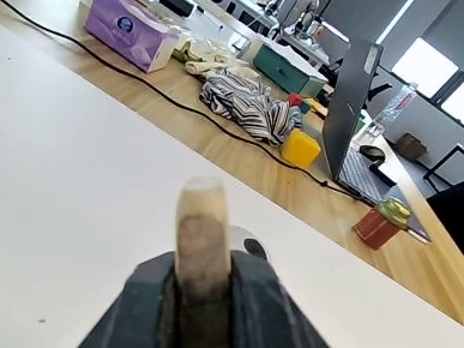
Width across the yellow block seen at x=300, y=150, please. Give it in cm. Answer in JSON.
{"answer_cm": 6.2}
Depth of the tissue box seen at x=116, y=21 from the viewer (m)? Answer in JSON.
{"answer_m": 0.583}
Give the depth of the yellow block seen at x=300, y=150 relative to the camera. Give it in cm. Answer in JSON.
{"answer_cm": 65.3}
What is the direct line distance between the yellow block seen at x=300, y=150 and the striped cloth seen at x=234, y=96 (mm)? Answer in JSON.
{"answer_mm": 158}
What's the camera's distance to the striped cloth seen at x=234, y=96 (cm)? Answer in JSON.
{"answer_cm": 67.4}
